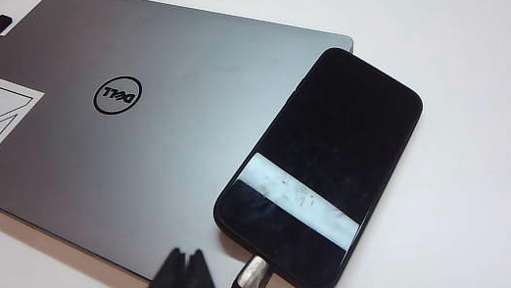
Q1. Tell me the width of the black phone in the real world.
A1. Looks like 8.0 cm.

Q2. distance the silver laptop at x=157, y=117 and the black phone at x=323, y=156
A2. The distance is about 12.9 cm.

